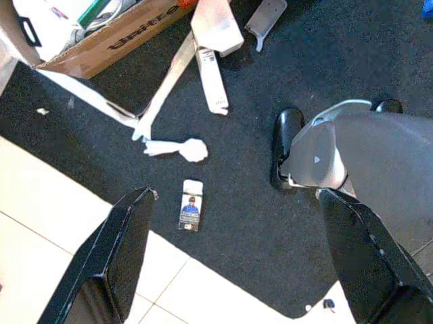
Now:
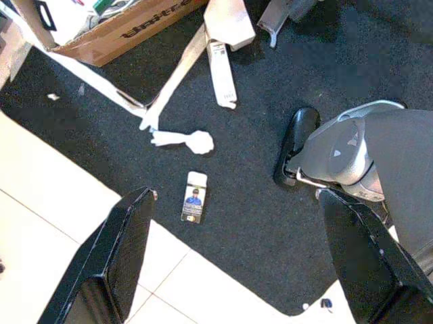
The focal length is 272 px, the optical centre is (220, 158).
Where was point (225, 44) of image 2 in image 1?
[214, 51]
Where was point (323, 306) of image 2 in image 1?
[325, 306]
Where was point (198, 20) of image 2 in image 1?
[186, 28]
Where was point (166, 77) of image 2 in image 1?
[157, 86]
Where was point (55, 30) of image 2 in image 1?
[39, 45]
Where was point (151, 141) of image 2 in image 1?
[145, 151]
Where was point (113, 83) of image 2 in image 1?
[103, 94]
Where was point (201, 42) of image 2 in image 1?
[190, 50]
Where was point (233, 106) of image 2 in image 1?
[225, 112]
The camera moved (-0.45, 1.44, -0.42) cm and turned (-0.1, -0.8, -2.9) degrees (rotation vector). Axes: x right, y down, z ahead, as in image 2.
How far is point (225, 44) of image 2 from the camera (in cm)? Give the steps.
In image 1: (214, 51)
Lens distortion: small
Corrected for the turn = (214, 51) rotated by (0.1, 0.8, 2.9) degrees = (223, 50)
Parallax in y = 50 - 44 = 6 px, too small to triangulate
Depth by eye: about 59.7 cm
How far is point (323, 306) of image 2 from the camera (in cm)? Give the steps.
In image 1: (325, 306)
Lens distortion: small
Corrected for the turn = (325, 306) rotated by (0.1, 0.8, 2.9) degrees = (322, 311)
Parallax in y = 311 - 306 = 5 px, too small to triangulate
Depth by eye: about 72.2 cm
